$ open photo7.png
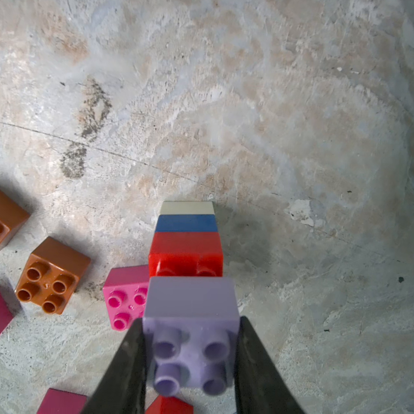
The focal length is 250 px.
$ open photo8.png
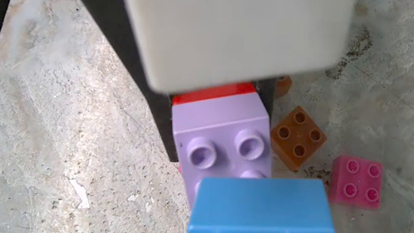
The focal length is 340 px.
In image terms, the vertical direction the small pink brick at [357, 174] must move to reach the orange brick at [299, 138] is up.
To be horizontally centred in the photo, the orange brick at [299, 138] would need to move left.
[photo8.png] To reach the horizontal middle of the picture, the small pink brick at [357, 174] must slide left.
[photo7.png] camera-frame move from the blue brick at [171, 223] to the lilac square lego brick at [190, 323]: 10 mm right, 23 mm down and 53 mm back
